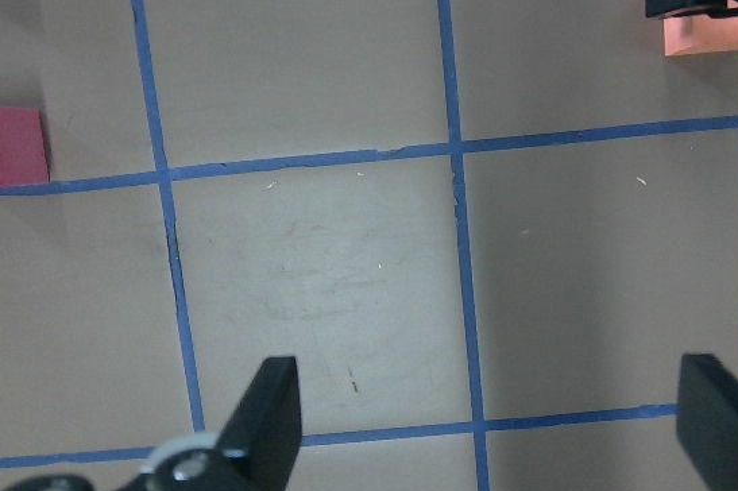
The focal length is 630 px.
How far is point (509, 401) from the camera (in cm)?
53.9
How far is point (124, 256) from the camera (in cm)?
52.5
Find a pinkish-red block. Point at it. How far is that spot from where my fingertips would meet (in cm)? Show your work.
Where the fingertips would meet: pixel (488, 366), depth ≈ 15.9 cm
Pinkish-red block: pixel (22, 145), depth ≈ 48.7 cm
Forward = object depth - fingertip depth = 48.7 - 15.9 = 32.8 cm
Right of the fingertips ≈ -33.7 cm
Down from the fingertips ≈ -9.2 cm
Distance = √(forward² + right² + down²) = √(32.8² + (-33.7)² + (-9.2)²) = 47.9 cm
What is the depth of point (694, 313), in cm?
52.7
